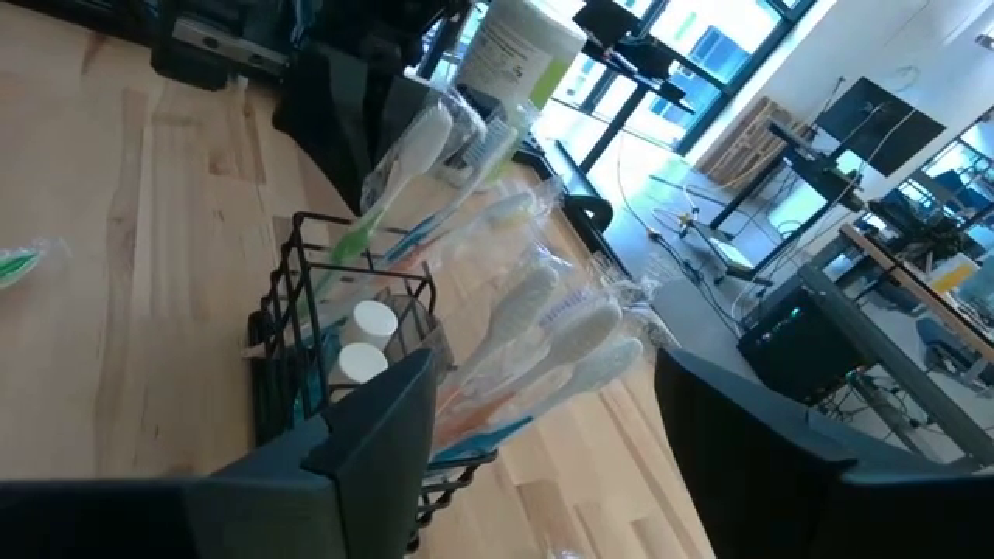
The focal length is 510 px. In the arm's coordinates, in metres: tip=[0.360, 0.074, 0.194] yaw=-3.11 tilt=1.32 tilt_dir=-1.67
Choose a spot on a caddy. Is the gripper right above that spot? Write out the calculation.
Caddy: pixel (350, 365)
Where the gripper would land: below the image
Error right in the image ≈ -0.034 m
Error up in the image ≈ 0.072 m
Image right, in the arm's axes = (cos(yaw), sin(yaw)) = (cos(-3.11), sin(-3.11)) = (-1.000, -0.032)
Image up, in the arm's axes = (-sin(yaw), cos(yaw)) = (0.032, -1.000)
Move = error right × image right + error up × image up = -0.034 × (-1.000, -0.032) + 0.072 × (0.032, -1.000) = (0.036, -0.071) m
Goal = tip + move = (0.360, 0.074) + (0.036, -0.071) = (0.396, 0.003) m
Distance to move = √(0.036² + (-0.071)²) = 0.080 m
Lined up (within 0.02 m)? 0.080 ≥ 0.02, so no
